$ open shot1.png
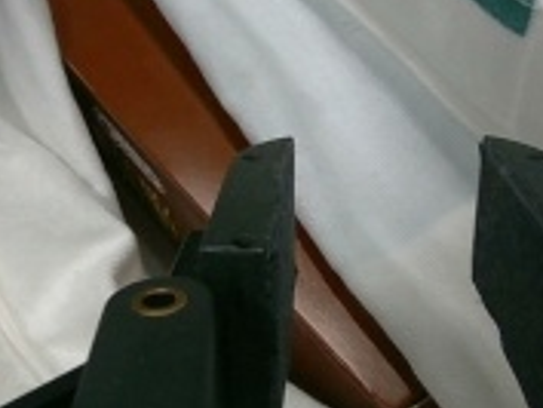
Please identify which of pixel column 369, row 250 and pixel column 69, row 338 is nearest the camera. pixel column 369, row 250
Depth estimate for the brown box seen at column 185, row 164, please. roughly 0.178 meters
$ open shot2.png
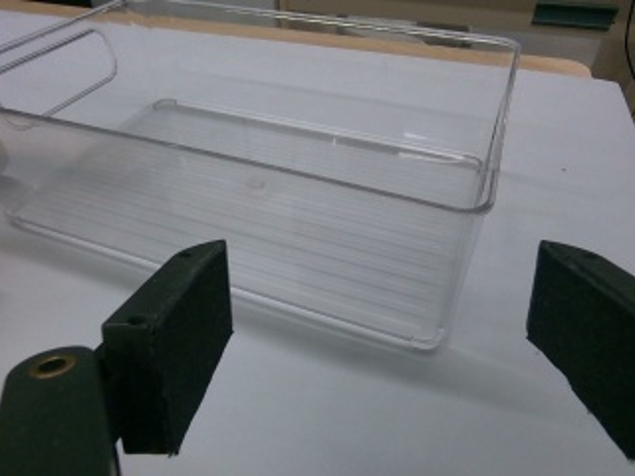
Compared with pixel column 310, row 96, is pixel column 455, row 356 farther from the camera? no
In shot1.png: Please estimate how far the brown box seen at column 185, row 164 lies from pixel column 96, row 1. roughly 0.076 meters
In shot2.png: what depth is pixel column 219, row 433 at roughly 0.161 meters
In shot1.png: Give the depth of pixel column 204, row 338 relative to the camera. roughly 0.064 meters
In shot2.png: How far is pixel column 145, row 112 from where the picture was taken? roughly 0.336 meters
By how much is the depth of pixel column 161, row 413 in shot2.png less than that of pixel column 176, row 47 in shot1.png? 0.131 meters
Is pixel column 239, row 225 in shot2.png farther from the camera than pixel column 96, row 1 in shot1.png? no
